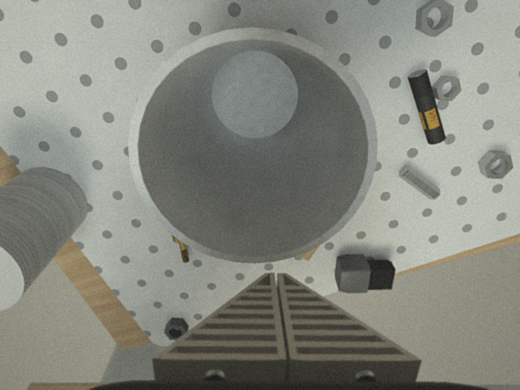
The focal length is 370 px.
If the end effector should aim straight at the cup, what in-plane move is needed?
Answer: left 0.3 inches, up 1.1 inches
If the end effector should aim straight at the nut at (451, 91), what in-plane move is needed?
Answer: right 4.3 inches, up 2.2 inches
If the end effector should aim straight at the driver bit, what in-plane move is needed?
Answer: right 3.9 inches, up 0.0 inches
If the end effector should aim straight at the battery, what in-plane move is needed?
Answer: right 3.6 inches, up 1.9 inches
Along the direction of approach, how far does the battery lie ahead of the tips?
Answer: 4.0 inches
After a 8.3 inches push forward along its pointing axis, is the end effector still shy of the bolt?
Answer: no
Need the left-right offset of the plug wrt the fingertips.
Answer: right 2.6 inches
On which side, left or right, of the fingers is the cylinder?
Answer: left
